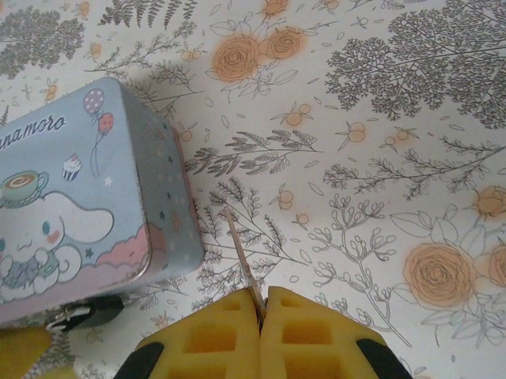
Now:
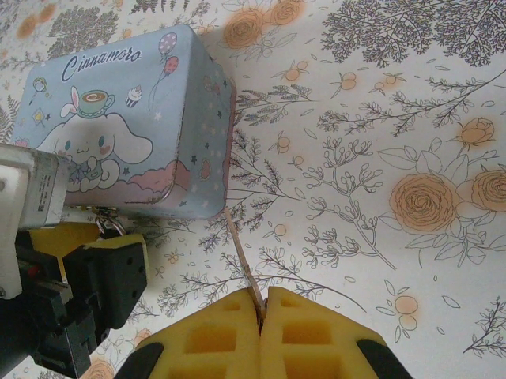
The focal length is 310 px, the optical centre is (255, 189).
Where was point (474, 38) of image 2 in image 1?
[489, 97]
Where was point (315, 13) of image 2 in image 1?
[318, 49]
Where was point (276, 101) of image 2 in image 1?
[276, 148]
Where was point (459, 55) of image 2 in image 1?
[474, 115]
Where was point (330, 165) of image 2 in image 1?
[339, 227]
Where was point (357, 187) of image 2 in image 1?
[369, 254]
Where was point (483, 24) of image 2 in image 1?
[498, 83]
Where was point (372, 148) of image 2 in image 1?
[384, 211]
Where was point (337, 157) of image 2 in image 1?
[346, 218]
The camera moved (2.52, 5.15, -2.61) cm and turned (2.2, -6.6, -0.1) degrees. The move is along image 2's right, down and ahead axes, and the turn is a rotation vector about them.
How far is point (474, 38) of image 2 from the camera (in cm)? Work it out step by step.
In image 1: (489, 97)
Lens distortion: small
With the camera's turn undone = (489, 97) rotated by (-2.2, 6.6, 0.1) degrees = (548, 102)
Disparity in x = 548 - 474 = 74 px
Pixels from centre = 548 - 255 = 293 px
Depth = (focal length * move right - pixels from centre * move ahead) / disparity = (310 * 2.52 - 293 * (-2.61)) / 74 = (781.2 - (-764.73)) / 74 = 1545.93 / 74 = 20.9 cm
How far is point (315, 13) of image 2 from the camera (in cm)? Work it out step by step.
In image 1: (318, 49)
Lens distortion: small
With the camera's turn undone = (318, 49) rotated by (-2.2, 6.6, 0.1) degrees = (355, 59)
Disparity in y = 59 - 13 = 46 px
Pixels from centre = 59 - 189 = -130 px
Depth = (focal length * move down - pixels from centre * move ahead) / disparity = (310 * 5.15 - (-130) * (-2.61)) / 46 = (1596.5 - 339.3) / 46 = 1257.2 / 46 = 27.3 cm
